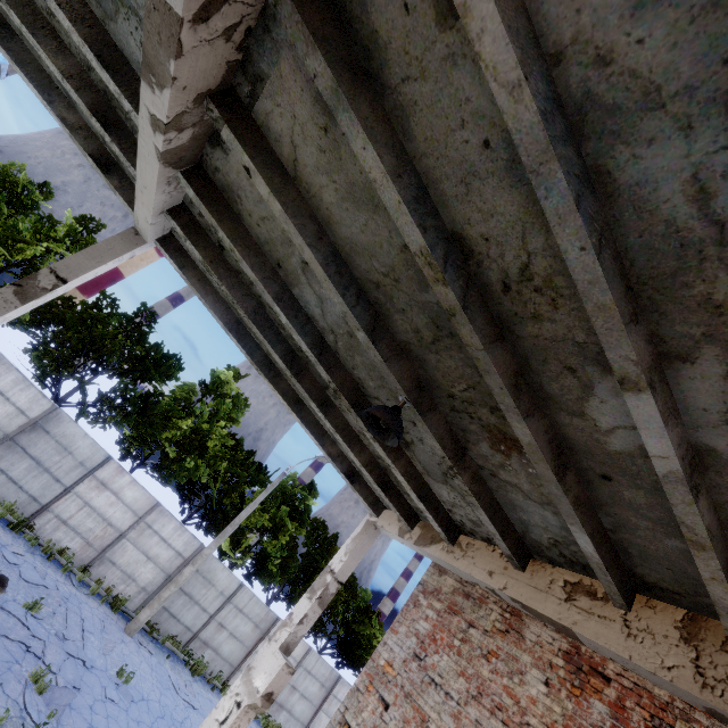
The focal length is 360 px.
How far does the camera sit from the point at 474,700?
4.91 meters

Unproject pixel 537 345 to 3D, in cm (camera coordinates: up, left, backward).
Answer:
(16, -144, -302)

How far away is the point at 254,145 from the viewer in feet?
11.0

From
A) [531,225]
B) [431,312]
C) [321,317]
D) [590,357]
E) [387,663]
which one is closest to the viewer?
[531,225]

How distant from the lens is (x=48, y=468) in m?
15.0

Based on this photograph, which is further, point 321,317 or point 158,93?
point 321,317

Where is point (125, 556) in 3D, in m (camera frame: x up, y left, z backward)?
(-8.58, 10.61, -16.20)

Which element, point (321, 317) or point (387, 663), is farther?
point (387, 663)

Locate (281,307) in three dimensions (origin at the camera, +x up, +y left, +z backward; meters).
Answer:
(0.73, 1.07, -4.73)

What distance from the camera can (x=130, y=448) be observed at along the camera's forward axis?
19.5 metres

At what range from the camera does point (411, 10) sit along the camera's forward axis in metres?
2.13

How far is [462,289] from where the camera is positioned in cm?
291

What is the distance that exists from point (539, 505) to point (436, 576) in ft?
10.9

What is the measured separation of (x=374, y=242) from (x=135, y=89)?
10.6 ft

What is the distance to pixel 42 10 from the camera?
4332mm

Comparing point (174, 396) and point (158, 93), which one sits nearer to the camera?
point (158, 93)

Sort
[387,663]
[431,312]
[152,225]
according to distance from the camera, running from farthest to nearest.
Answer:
1. [387,663]
2. [152,225]
3. [431,312]

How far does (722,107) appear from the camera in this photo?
1.65m

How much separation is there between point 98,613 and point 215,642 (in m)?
6.35

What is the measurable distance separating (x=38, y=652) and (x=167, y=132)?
548 inches

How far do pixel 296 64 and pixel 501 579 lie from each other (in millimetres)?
6435

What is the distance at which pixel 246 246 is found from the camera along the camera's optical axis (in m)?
4.53

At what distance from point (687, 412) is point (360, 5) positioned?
351cm
